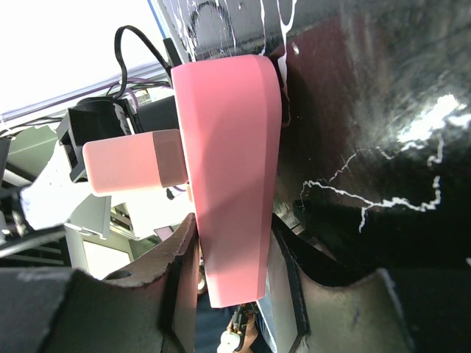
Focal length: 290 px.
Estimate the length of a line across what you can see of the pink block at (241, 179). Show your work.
Physical size ≈ 2.8 cm
Endpoints: (191, 187), (275, 174)
Apparent size = √((275 - 191)² + (187 - 174)²) = 85 px
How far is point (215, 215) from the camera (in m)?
0.105
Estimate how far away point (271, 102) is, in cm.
8.1
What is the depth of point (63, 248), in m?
3.296
